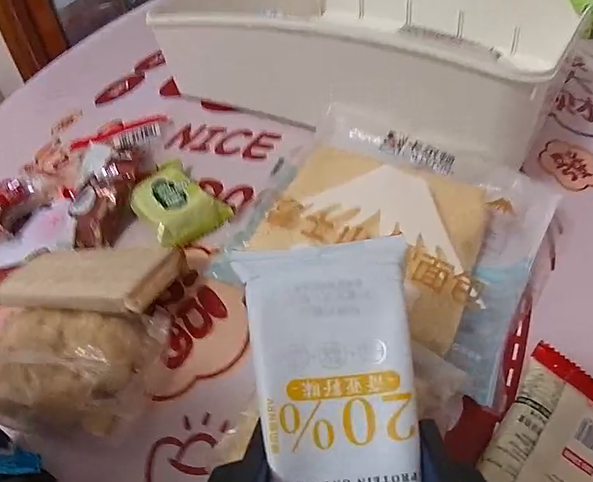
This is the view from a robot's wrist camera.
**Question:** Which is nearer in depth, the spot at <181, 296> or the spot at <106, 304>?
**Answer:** The spot at <106, 304>.

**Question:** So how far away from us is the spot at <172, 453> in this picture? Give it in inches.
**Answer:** ~6.4 inches.

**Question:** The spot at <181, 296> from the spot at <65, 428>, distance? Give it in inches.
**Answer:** ~3.7 inches.

